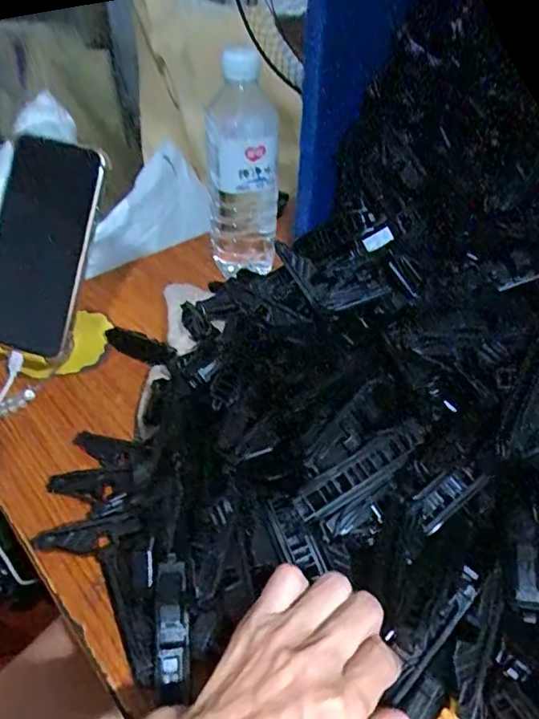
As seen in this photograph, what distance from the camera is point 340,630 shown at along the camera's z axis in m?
0.243

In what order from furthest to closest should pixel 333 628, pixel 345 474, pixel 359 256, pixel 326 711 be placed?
pixel 359 256
pixel 345 474
pixel 333 628
pixel 326 711

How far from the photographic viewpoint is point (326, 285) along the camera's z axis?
0.374 metres

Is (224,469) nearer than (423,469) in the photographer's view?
No

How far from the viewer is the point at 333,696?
0.719ft

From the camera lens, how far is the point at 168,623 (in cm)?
29.2

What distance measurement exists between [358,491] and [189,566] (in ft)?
0.342

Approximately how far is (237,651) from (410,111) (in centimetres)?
41.0

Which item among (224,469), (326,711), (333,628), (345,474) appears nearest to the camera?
(326,711)

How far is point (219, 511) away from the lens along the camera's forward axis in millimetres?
321

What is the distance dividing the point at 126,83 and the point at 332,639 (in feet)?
5.149

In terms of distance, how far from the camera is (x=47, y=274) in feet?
1.840

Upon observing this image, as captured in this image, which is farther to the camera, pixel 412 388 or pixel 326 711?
pixel 412 388

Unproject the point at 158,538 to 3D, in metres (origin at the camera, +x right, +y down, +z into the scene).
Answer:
(-0.066, 0.106, 0.321)

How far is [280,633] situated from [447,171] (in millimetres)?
344

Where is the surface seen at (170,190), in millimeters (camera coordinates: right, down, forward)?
(-155, -264, 849)

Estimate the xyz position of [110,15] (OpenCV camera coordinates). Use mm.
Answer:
(-426, -920, 1451)

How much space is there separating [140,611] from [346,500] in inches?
5.14

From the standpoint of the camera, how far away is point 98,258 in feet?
2.454

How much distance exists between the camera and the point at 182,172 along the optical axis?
893 millimetres

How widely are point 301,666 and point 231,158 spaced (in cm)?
40.4

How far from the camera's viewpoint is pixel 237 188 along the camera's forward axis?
50.9 centimetres

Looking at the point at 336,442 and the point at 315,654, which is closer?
the point at 315,654
